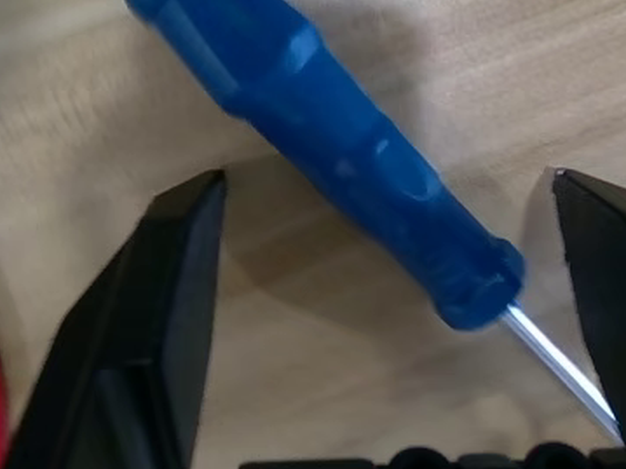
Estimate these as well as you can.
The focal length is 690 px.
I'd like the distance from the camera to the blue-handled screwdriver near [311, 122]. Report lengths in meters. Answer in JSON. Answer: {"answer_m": 0.103}
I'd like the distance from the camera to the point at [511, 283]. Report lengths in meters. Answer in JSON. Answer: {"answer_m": 0.113}
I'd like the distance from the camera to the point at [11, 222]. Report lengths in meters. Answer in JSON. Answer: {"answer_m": 0.124}
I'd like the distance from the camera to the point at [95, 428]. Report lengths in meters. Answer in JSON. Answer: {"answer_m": 0.080}
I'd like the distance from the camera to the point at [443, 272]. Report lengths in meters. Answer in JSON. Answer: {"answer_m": 0.112}
